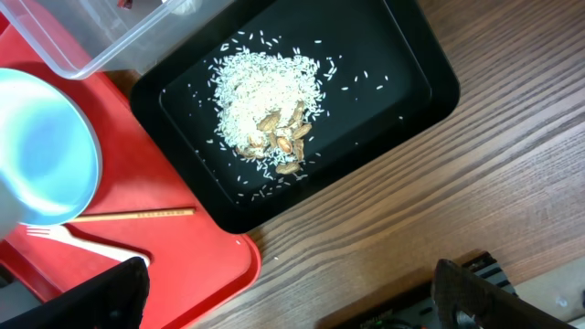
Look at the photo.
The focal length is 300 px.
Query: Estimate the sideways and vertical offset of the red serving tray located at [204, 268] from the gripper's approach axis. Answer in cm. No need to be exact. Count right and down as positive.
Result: -11, +21
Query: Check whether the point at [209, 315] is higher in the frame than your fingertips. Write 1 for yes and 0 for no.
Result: 0
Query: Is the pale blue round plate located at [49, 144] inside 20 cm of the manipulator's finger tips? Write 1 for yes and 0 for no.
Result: 0
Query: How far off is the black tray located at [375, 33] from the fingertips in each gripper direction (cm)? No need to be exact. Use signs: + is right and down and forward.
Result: +8, -7, +24
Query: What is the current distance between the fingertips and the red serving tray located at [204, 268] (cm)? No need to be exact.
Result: 32
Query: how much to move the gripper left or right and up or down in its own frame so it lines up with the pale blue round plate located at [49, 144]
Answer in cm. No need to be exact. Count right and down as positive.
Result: -28, +5
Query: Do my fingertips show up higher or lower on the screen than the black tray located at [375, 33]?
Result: lower
